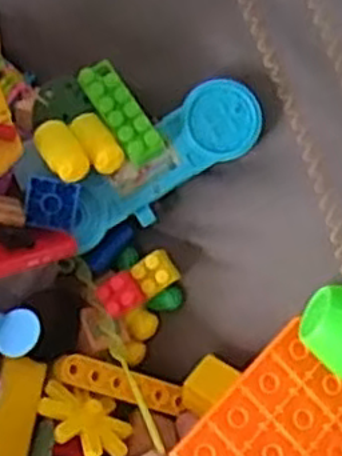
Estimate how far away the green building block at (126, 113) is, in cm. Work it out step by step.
Edge pixels: (88, 66), (152, 160)
Actual span ≈ 7.2 cm
Span in the image = sqrt((152 - 88)^2 + (160 - 66)^2) = 114 px
Focal length ≈ 860 px
Depth = focal length * actual span / span in the image = 860 * 7.2 / 114 = 54.3 cm
